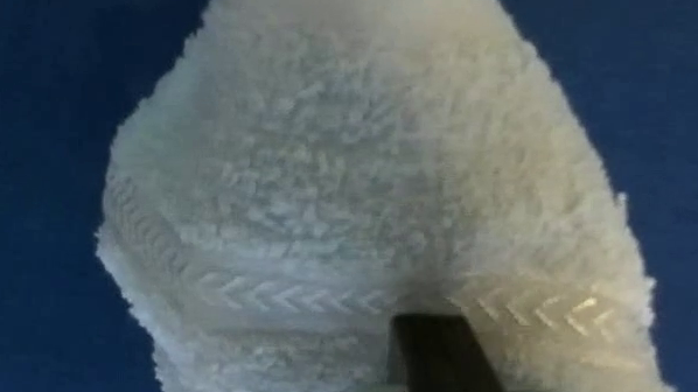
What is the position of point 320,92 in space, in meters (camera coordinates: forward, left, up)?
(0.165, 0.006, 0.019)

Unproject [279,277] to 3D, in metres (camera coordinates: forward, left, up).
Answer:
(0.166, 0.014, -0.016)

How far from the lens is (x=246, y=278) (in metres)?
0.166

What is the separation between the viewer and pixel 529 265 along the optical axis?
16.2 centimetres

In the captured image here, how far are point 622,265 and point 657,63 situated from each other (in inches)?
4.91

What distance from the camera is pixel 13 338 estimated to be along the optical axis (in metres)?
0.285

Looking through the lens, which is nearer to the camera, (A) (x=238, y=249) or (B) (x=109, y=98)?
(A) (x=238, y=249)

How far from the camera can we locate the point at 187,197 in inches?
6.62

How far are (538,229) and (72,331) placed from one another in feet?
0.603

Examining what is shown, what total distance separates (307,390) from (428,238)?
1.55 inches

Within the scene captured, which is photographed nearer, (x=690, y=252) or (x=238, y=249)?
(x=238, y=249)

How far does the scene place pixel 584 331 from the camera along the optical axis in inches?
6.26

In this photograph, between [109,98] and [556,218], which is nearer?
[556,218]

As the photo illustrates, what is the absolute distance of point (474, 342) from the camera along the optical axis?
154 mm

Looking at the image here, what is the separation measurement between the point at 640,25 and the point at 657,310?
0.307 feet

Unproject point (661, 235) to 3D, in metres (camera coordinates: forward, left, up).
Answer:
(0.285, -0.100, -0.013)

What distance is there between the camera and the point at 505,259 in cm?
16.2

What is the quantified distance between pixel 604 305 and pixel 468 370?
34 mm

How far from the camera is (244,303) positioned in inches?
6.57

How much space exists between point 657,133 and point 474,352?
0.503ft

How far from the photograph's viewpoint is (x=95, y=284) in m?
0.282
